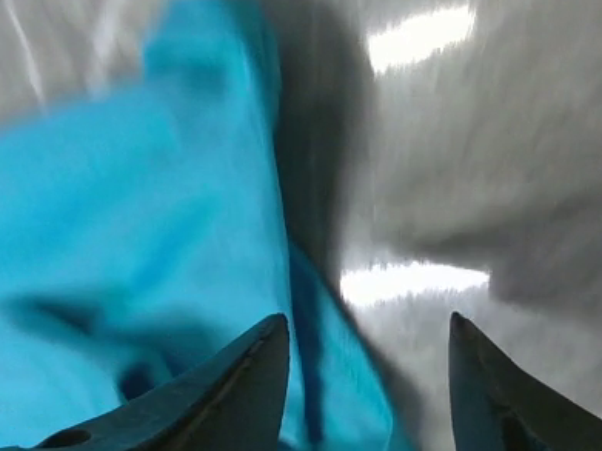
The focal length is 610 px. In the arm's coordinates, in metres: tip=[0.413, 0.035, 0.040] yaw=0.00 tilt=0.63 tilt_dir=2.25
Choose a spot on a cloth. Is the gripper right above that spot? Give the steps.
Cloth: pixel (76, 257)
Going straight down, the gripper lands at: (406, 288)
Offset right in the image ~ -0.103 m
Offset up in the image ~ -0.001 m
Image right, in the arm's axes = (cos(yaw), sin(yaw)) = (cos(0.00), sin(0.00)) = (1.000, 0.000)
Image up, in the arm's axes = (-sin(yaw), cos(yaw)) = (0.000, 1.000)
Move = offset right * image right + offset up * image up = -0.103 * (1.000, 0.000) + (-0.001) * (0.000, 1.000) = (-0.103, -0.001) m
New position = tip + move = (0.413, 0.035) + (-0.103, -0.001) = (0.310, 0.034) m
Length of the move = sqrt((-0.103)**2 + (-0.001)**2) = 0.103 m
Lined up (within 0.02 m)? 0.103 >= 0.02, so no
